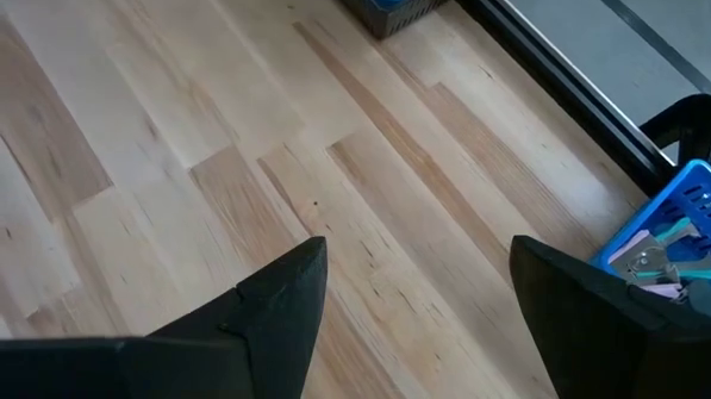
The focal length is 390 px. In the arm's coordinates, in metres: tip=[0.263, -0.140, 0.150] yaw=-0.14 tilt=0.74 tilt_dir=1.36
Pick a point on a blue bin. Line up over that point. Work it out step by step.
Blue bin: at (703, 225)
Going straight down, the gripper lands at: (388, 301)
Offset right in the picture: about 0.226 m
Offset up in the picture: about 0.051 m
Picture right, in the arm's axes = (cos(yaw), sin(yaw)) = (cos(-0.14), sin(-0.14)) = (0.990, -0.140)
Picture up, in the arm's axes = (-sin(yaw), cos(yaw)) = (0.140, 0.990)
Move = offset right * picture right + offset up * picture up = 0.226 * (0.990, -0.140) + 0.051 * (0.140, 0.990) = (0.231, 0.019) m
Goal = tip + move = (0.263, -0.140) + (0.231, 0.019) = (0.494, -0.121) m
Length of the move = sqrt(0.231^2 + 0.019^2) = 0.232 m
Already lined up (within 0.02 m)? 0.232 >= 0.02, so no
